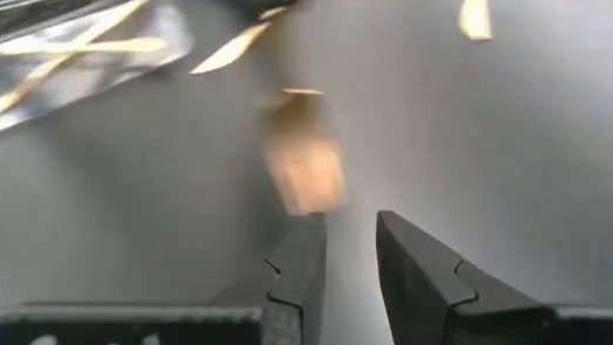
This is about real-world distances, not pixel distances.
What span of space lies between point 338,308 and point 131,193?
0.184 m

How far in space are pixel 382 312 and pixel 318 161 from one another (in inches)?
4.79

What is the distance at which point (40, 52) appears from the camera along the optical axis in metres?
0.397

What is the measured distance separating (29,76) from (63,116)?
72mm

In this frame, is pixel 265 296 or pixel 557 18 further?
pixel 557 18

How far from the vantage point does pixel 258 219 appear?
282 mm

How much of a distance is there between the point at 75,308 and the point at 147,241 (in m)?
0.265

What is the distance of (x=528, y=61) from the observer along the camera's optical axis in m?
0.342

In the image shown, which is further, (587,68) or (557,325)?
(587,68)

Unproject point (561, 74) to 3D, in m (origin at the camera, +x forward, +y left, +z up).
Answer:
(0.331, -0.229, 0.088)

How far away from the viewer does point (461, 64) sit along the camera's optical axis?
1.135 ft

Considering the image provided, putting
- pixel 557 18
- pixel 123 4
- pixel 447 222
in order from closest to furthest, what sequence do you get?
pixel 447 222 → pixel 557 18 → pixel 123 4

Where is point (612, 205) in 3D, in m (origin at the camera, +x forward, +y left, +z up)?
(0.264, -0.218, -0.023)

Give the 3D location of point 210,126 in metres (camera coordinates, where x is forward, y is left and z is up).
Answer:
(0.333, 0.083, 0.040)

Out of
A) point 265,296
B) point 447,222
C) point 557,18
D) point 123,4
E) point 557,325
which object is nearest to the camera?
point 557,325

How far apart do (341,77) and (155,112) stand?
0.567 feet

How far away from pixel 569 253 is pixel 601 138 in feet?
0.358

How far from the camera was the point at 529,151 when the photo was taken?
29.3 cm

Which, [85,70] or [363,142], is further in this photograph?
[85,70]

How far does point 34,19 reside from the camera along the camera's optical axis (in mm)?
418

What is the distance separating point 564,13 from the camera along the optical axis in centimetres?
37.3

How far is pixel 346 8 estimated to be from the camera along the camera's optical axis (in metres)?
0.401

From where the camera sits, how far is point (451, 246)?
10.21 inches
